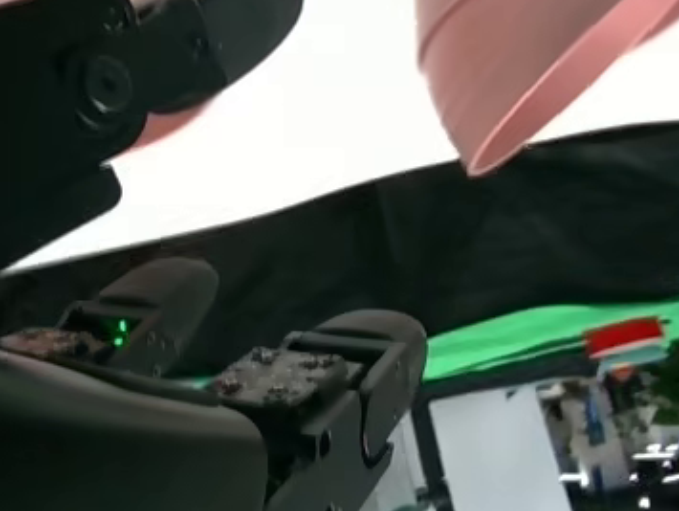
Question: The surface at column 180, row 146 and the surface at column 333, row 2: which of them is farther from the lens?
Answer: surface at column 180, row 146

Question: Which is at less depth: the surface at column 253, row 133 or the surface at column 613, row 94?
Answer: surface at column 253, row 133

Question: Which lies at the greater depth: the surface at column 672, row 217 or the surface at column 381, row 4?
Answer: surface at column 672, row 217

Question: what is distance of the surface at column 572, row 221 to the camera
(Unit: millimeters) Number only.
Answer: 958

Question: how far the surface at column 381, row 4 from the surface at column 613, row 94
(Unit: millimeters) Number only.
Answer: 274

